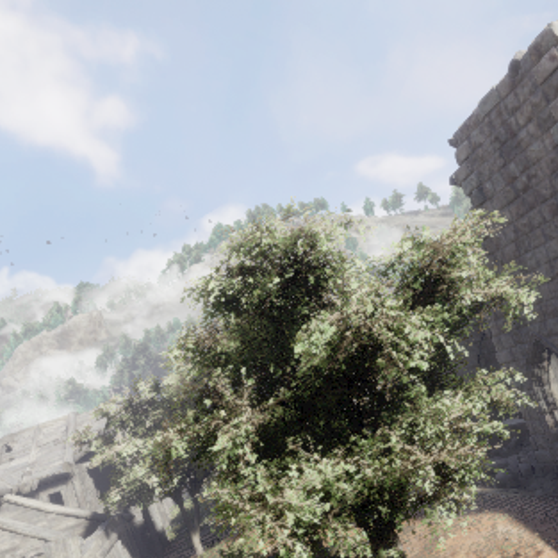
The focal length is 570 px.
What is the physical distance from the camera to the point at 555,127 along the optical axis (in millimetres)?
12546

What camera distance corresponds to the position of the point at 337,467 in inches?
245

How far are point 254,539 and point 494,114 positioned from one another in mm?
11866

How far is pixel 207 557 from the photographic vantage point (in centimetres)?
2095

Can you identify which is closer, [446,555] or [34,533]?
[446,555]

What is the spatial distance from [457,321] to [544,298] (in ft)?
19.4

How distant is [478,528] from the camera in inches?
498

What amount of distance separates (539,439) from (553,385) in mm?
1682

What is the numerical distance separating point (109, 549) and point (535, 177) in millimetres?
18493

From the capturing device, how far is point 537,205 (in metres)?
13.7

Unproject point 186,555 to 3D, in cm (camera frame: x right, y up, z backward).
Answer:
(-450, -1335, -2558)

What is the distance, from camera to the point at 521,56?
516 inches

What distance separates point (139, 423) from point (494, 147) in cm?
1646

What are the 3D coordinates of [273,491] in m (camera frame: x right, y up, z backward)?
(-0.07, -2.37, -6.06)

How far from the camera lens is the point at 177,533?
32142 millimetres

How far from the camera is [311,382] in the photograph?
8.55 meters

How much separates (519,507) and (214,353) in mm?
8890

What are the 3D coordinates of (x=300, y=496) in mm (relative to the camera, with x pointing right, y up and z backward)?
(221, -2418, -6028)

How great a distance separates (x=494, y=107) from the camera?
14240 mm
